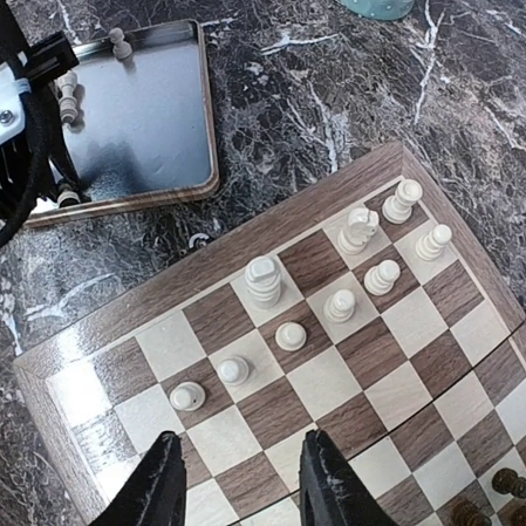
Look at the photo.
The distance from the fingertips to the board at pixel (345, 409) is 12 cm.
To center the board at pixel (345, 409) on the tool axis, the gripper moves 5 cm to the right and 7 cm down.
